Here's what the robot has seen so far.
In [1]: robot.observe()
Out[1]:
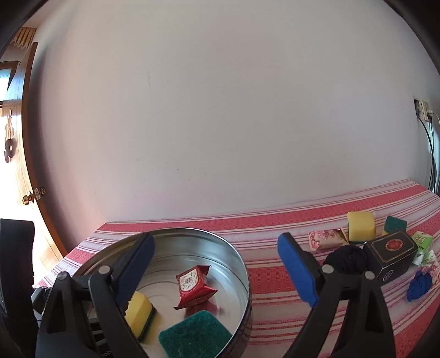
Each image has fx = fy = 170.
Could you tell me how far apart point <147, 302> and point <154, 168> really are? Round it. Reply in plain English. From point <147, 302> to point <154, 168> it is 13 inches.
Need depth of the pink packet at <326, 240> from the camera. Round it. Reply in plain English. The range from the camera to the pink packet at <326, 240> is 9 inches.
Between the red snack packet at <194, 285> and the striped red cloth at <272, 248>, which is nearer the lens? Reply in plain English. Checking the striped red cloth at <272, 248> against the red snack packet at <194, 285>, the one with less depth is the red snack packet.
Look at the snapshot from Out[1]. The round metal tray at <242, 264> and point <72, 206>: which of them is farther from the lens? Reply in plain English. Of the two, the round metal tray at <242, 264> and point <72, 206>, the farther is point <72, 206>.
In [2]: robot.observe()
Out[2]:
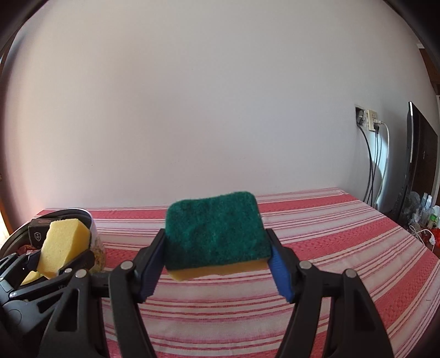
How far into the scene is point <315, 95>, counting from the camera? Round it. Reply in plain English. Looking through the camera, point <315, 95> is about 15 inches away.
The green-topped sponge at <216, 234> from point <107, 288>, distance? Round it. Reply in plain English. The segment joining the green-topped sponge at <216, 234> and point <107, 288> has a length of 3 inches.
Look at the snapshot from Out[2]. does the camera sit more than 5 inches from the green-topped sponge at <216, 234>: No
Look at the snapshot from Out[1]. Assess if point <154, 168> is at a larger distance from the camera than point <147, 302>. Yes
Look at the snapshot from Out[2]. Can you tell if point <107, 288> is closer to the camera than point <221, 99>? Yes
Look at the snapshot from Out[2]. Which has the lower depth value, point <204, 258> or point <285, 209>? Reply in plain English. Of point <204, 258> and point <285, 209>, the one in front from the camera's view is point <204, 258>.
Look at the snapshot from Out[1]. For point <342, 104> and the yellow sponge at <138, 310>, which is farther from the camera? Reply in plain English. Between point <342, 104> and the yellow sponge at <138, 310>, the greater distance from the camera belongs to point <342, 104>.
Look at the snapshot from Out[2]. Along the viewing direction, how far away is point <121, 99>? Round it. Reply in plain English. The z-distance from the camera to point <121, 99> is 14 inches.
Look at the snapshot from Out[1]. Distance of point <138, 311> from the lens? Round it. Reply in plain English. Relative to the camera, point <138, 311> sits at a depth of 6 inches.
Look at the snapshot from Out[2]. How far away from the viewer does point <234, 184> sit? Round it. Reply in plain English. The distance from the camera to point <234, 184> comes out to 18 inches.
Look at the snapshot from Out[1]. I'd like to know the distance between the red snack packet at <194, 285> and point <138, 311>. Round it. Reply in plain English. Measured in 3D, the distance from the red snack packet at <194, 285> to point <138, 311> is 3 inches.
